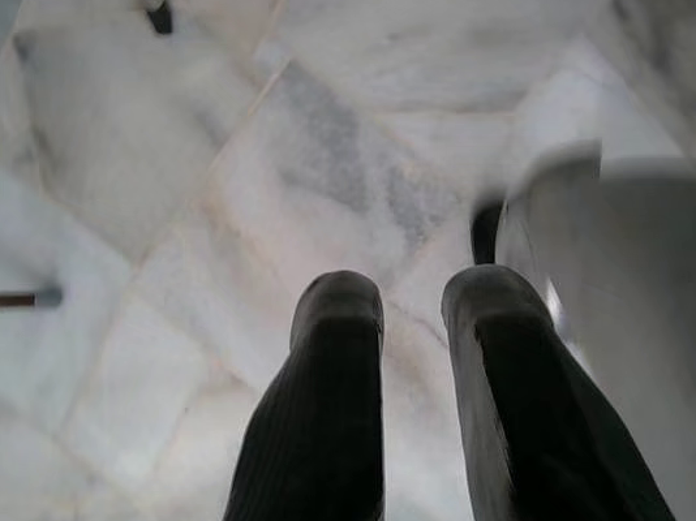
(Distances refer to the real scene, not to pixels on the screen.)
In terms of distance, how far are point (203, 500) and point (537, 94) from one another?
2.185 ft

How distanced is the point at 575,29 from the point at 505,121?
0.12 metres

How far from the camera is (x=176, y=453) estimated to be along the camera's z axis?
2.369 ft

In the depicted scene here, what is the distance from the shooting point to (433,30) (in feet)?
1.91

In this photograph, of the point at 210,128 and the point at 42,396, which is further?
the point at 42,396

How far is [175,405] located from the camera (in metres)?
0.71

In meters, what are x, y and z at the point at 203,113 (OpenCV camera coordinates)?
(-0.173, -0.177, 0.649)

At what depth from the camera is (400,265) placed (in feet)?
2.04

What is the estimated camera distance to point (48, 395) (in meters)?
0.76

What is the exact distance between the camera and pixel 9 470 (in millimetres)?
797

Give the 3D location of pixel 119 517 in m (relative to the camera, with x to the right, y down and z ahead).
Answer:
(-0.323, 0.364, 0.762)

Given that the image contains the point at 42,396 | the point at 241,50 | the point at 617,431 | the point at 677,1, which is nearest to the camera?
the point at 617,431

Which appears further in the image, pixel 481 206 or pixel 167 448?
pixel 167 448

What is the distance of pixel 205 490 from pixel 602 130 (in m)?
0.67

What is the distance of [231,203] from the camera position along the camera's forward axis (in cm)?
65.7

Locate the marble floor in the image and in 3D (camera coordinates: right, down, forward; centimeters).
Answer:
(151, 145), at (-24.2, -14.3, 66.9)

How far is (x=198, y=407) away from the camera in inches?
27.71

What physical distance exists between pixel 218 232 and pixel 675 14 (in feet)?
1.85
